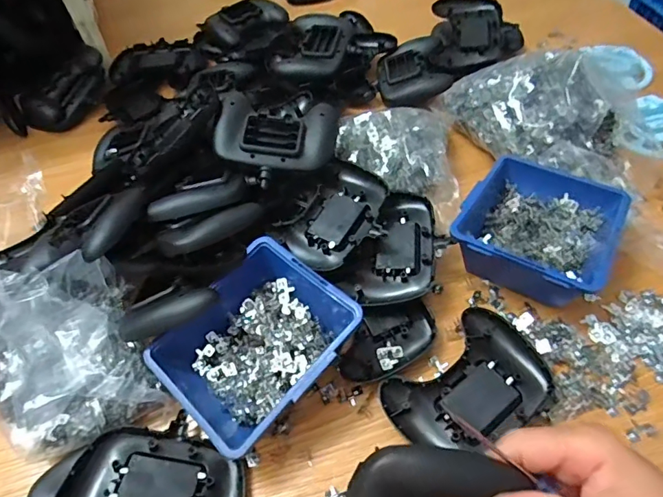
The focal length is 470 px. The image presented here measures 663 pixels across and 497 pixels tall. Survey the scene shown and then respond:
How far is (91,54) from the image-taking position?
64.6 cm

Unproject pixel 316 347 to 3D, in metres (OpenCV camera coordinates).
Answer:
(-0.012, 0.081, 0.385)

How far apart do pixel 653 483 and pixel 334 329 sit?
8.98 inches

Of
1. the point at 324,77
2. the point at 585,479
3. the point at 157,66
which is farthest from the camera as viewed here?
the point at 157,66

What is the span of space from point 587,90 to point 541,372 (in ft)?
0.977

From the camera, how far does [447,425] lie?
35.3cm

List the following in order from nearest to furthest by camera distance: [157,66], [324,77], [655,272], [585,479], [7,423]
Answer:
[585,479] → [7,423] → [655,272] → [324,77] → [157,66]

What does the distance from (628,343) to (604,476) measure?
0.642 feet

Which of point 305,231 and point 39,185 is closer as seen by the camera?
point 305,231

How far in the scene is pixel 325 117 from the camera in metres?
0.468

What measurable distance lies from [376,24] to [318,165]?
0.405 m

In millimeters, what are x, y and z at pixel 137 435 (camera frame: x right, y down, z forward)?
(-145, 141, 350)

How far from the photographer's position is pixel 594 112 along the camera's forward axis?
1.627ft

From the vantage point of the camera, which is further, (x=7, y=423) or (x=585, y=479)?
(x=7, y=423)

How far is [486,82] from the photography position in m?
0.500

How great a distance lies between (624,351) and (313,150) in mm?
320

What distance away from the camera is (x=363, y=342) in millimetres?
398

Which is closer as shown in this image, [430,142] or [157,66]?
[430,142]

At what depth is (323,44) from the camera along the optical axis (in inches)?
23.71

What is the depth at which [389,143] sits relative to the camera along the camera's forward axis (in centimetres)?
48.9

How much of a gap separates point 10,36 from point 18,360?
453mm

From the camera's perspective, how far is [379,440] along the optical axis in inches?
13.85

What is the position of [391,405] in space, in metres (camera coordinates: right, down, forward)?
(0.046, 0.121, 0.359)
